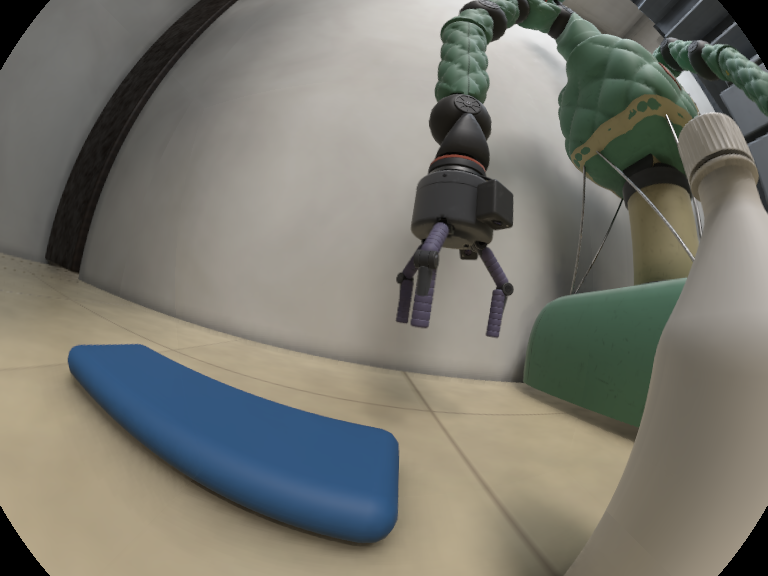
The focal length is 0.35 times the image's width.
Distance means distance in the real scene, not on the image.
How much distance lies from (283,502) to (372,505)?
0.119 ft

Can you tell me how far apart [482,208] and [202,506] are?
0.891 ft

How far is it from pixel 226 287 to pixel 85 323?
34.6 centimetres

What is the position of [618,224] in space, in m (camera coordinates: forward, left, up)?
(0.641, -0.801, 0.217)

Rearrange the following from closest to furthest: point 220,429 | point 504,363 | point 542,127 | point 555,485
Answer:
1. point 220,429
2. point 555,485
3. point 504,363
4. point 542,127

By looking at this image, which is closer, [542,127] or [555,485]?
[555,485]

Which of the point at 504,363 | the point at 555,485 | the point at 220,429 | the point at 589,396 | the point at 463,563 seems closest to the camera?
the point at 463,563

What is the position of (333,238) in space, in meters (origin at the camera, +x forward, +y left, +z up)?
(0.572, 0.111, 0.109)

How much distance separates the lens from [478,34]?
266 millimetres

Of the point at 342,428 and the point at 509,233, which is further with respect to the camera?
the point at 509,233

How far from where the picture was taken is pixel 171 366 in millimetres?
162

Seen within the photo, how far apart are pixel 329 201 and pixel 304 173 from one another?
104 mm

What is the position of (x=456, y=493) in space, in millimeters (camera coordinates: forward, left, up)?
(128, -46, -130)

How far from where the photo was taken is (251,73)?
617 millimetres

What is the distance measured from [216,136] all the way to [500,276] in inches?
32.25

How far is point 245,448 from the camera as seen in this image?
0.098 meters

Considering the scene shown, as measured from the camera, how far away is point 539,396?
0.423 metres

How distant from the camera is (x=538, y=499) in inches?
4.44

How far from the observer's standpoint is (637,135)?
0.884 feet

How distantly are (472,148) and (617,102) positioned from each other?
0.396 m

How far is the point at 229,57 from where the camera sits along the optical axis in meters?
0.625

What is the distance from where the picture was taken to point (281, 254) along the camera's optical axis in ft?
1.840

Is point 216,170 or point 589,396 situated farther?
point 216,170
